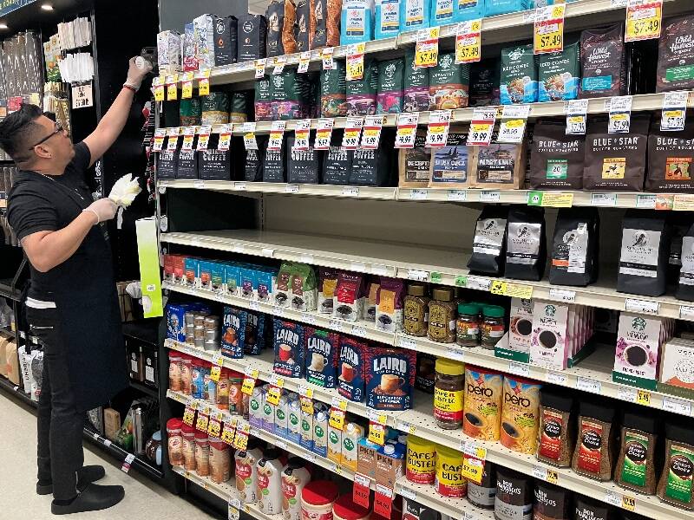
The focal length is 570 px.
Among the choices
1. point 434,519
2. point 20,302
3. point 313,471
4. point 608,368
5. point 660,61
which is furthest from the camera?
point 20,302

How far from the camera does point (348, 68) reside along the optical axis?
2.29 meters

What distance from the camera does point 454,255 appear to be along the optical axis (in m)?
2.58

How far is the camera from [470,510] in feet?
7.27

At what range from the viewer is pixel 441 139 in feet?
6.77

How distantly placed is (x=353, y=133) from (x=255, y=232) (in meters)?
1.36

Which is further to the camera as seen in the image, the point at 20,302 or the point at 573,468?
the point at 20,302

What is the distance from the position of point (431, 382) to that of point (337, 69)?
1.50 meters

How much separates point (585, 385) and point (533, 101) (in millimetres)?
963

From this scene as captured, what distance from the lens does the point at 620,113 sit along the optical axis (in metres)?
1.71

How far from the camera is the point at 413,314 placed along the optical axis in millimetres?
2324

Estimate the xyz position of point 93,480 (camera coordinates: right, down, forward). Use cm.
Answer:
(-162, 141, 362)

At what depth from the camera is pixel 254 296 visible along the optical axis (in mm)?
2934

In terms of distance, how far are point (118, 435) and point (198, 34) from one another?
2.67m

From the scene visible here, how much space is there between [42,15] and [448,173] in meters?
3.76

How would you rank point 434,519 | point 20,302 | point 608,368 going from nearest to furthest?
point 608,368
point 434,519
point 20,302

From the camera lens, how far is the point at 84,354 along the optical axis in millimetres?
3121

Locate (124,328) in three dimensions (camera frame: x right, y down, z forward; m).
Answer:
(-1.48, 0.45, 3.77)

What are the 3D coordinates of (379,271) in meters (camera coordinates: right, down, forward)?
(0.13, 0.05, 2.34)

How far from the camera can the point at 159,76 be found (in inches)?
127

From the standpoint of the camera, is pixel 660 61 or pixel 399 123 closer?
pixel 660 61

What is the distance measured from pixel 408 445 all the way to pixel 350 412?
0.40m

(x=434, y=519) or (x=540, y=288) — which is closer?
(x=540, y=288)
